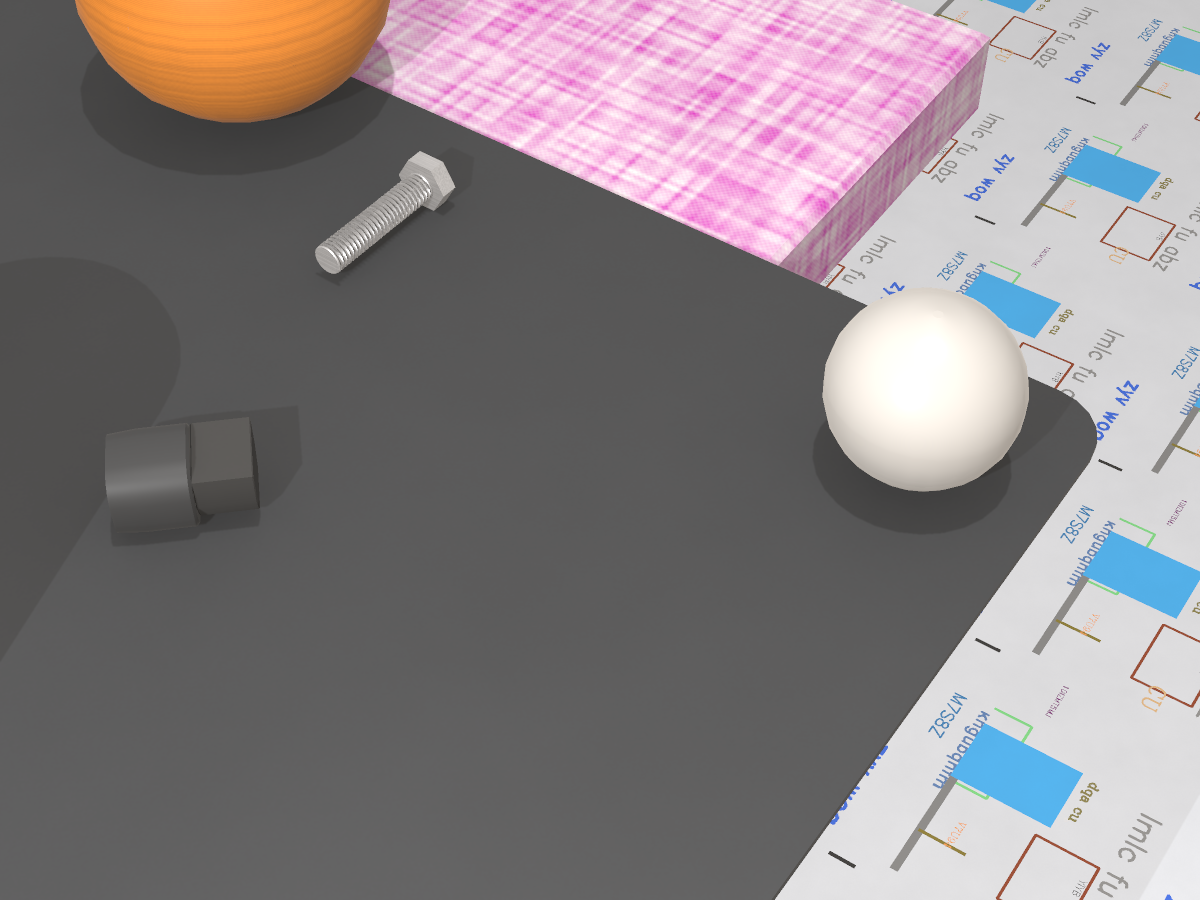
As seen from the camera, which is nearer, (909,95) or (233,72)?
(233,72)

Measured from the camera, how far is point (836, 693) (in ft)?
1.255

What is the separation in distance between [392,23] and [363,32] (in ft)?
0.202

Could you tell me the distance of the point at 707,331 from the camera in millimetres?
454

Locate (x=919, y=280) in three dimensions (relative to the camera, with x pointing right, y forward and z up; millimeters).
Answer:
(247, 1506, 131)

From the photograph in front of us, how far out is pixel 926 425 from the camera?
39.1 centimetres

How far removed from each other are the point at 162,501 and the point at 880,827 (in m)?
0.836

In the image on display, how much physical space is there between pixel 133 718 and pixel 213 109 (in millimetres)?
172

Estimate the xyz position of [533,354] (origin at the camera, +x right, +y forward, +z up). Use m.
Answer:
(-0.015, 0.449, 0.022)

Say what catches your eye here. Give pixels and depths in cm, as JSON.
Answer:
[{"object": "ball", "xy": [925, 389], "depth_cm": 38.9}]

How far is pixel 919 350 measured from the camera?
1.282 ft

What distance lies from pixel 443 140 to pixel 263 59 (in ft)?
0.182

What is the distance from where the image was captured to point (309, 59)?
0.474m

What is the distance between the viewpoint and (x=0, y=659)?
388mm

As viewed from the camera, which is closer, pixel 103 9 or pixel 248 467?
pixel 248 467

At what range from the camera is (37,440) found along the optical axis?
42.9cm

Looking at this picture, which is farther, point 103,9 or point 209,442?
point 103,9

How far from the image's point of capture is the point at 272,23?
462mm
